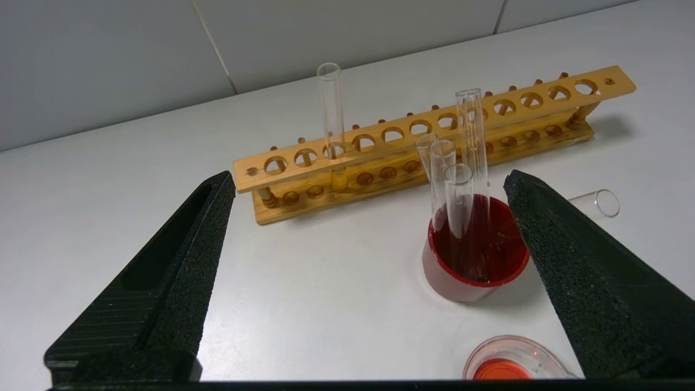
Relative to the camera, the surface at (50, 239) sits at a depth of 43 cm.
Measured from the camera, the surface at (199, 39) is 45 cm away.
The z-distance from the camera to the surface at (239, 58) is 48 cm.
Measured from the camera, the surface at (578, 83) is 37 cm away.
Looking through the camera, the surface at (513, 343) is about 32 cm away.
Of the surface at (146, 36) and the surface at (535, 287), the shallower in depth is the surface at (535, 287).
